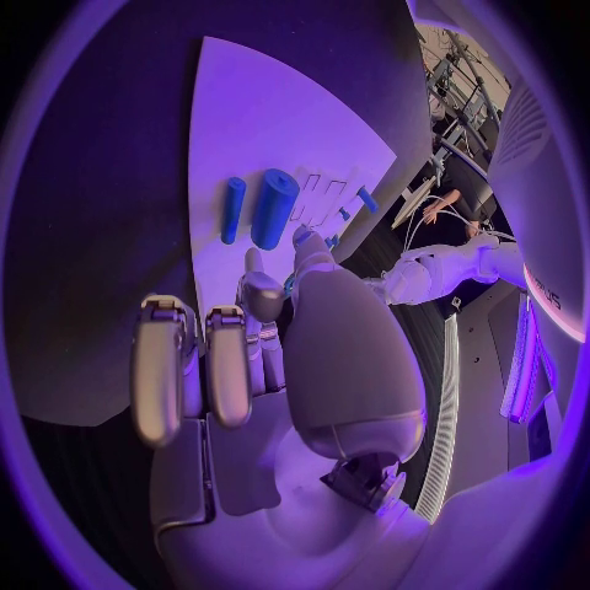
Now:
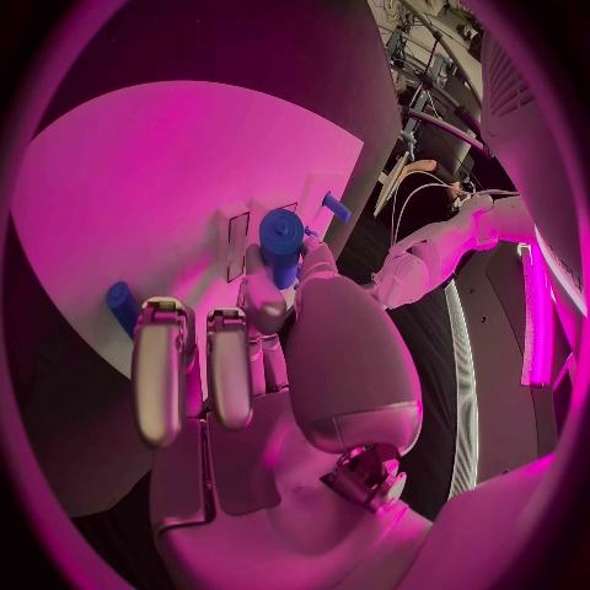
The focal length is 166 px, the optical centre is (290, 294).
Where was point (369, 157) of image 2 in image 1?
[398, 171]
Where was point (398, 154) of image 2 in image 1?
[426, 176]
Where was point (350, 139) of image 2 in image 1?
[386, 150]
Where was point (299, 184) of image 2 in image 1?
[345, 172]
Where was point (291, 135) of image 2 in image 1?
[350, 136]
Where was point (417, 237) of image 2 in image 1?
[426, 251]
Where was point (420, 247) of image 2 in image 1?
[427, 259]
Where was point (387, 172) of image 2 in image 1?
[412, 190]
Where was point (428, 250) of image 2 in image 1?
[433, 263]
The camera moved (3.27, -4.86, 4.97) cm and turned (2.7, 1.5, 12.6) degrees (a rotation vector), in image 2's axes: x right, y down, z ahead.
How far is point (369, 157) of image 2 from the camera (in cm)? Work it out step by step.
Same point in image 1: (398, 171)
Lens distortion: too large to triangulate
Depth ≈ 32.0 cm
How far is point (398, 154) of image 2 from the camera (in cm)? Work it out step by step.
Same point in image 1: (426, 176)
Lens distortion: too large to triangulate
Depth ≈ 109.7 cm
